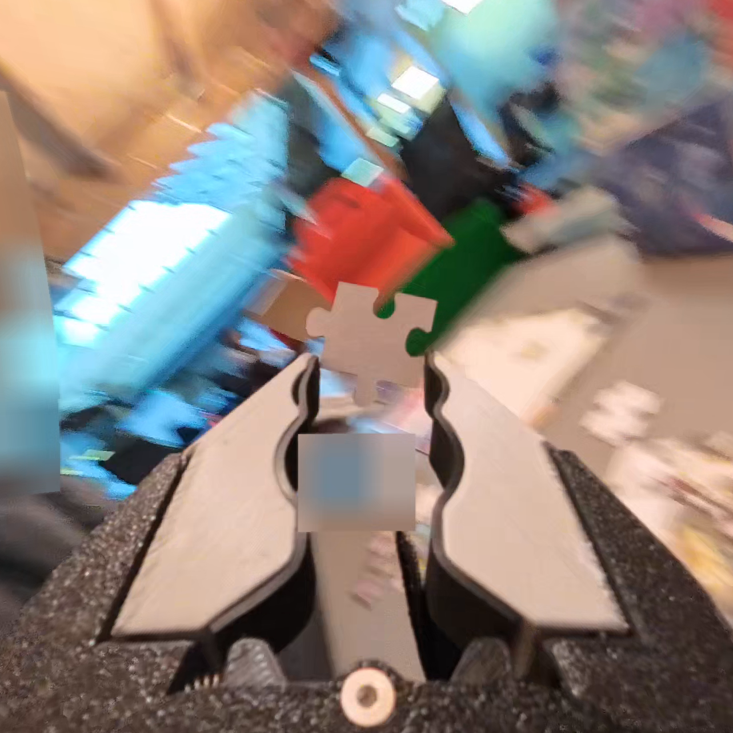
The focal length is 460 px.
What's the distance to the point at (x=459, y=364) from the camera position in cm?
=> 60.4 centimetres
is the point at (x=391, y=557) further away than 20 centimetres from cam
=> Yes
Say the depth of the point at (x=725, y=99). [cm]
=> 29.8 centimetres
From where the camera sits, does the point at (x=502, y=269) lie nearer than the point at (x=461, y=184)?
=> Yes
